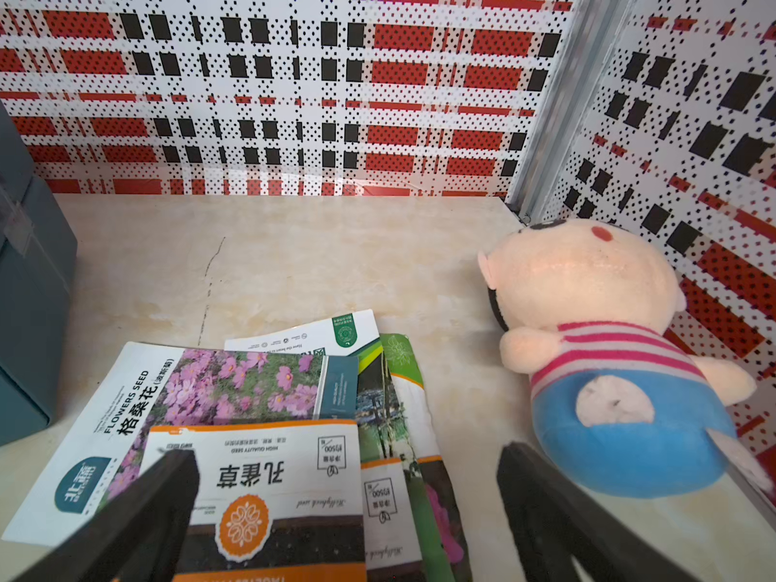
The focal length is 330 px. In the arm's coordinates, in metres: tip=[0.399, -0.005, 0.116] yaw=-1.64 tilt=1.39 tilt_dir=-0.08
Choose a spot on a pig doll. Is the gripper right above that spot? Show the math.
Pig doll: at (633, 425)
Where the gripper would land: (339, 569)
Offset right in the picture ≈ 0.136 m
Offset up in the picture ≈ 0.040 m
Picture right, in the arm's axes = (cos(yaw), sin(yaw)) = (cos(-1.64), sin(-1.64)) = (-0.069, -0.998)
Picture up, in the arm's axes = (-sin(yaw), cos(yaw)) = (0.998, -0.069)
Move = offset right × picture right + offset up × picture up = 0.136 × (-0.069, -0.998) + 0.040 × (0.998, -0.069) = (0.031, -0.138) m
Goal = tip + move = (0.399, -0.005) + (0.031, -0.138) = (0.430, -0.143) m
Distance to move = √(0.031² + (-0.138)²) = 0.141 m
Lined up (within 0.02 m)? 0.141 ≥ 0.02, so no
